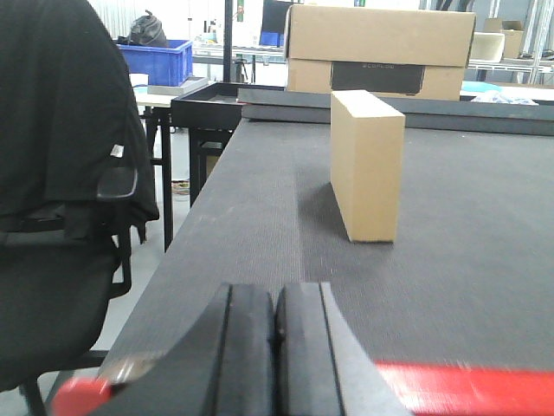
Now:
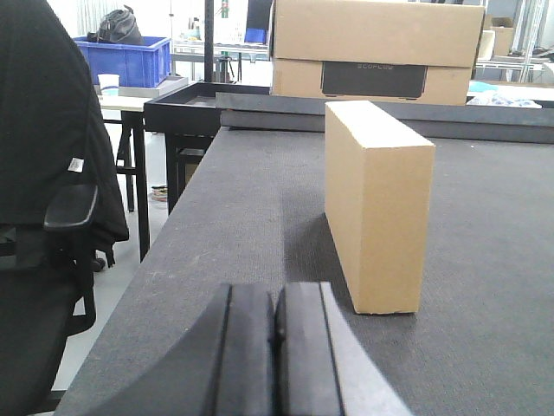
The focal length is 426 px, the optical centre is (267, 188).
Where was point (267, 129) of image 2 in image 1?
[282, 122]
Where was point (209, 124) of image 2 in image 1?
[228, 119]
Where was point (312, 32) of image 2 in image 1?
[324, 34]
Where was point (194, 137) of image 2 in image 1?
[214, 131]
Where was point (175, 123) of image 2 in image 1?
[198, 118]
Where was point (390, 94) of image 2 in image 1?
[392, 91]
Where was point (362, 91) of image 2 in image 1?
[366, 88]
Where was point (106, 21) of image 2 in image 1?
[136, 25]
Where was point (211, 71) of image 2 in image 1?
[229, 72]
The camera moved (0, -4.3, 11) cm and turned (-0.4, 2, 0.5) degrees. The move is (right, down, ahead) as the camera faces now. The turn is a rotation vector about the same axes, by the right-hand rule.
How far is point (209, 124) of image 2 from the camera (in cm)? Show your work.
Same point in image 1: (228, 119)
Lens distortion: small
Without the rotation = (228, 119) rotated by (0.4, -2, -0.5) degrees = (212, 116)
Shift in y = 116 − 124 = -8 px, too small to triangulate
Depth ≈ 146.4 cm
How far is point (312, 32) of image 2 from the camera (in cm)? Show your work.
Same point in image 1: (324, 34)
Lens distortion: small
Without the rotation = (324, 34) rotated by (0.4, -2, -0.5) degrees = (308, 31)
Shift in x = 308 − 312 = -4 px, too small to triangulate
Depth ≈ 97.8 cm
